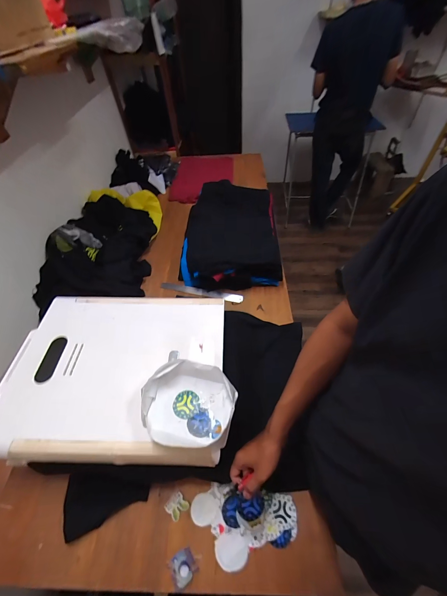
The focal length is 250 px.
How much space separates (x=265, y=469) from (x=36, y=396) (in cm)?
51.4

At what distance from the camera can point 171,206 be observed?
133.8 cm

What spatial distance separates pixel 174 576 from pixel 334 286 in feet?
5.974

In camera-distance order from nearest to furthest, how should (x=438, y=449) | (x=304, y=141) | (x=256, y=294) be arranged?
(x=438, y=449) < (x=256, y=294) < (x=304, y=141)

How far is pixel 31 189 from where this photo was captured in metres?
1.023

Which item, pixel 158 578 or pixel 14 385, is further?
pixel 14 385

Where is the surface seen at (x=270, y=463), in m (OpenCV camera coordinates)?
(0.087, 0.304, 0.462)

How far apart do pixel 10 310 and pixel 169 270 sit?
68.4 centimetres

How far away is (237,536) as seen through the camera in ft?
1.715

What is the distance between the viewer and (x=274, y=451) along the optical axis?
463mm

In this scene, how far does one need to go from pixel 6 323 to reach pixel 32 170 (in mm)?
625

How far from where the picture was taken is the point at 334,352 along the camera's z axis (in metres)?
0.430

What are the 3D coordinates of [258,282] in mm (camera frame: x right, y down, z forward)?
(131, -57, 951)

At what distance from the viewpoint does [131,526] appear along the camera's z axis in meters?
0.548

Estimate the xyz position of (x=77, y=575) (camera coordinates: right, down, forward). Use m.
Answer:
(-0.292, 0.555, 0.504)

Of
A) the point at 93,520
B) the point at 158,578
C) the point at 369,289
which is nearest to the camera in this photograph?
the point at 369,289

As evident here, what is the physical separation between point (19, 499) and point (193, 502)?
40.4 centimetres

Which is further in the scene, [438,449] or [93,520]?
[93,520]

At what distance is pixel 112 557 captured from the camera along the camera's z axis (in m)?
0.521

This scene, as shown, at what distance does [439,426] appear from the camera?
24.4cm

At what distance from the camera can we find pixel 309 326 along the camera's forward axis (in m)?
1.705

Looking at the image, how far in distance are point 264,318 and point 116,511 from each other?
25.34 inches

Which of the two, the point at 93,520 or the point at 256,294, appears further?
the point at 256,294
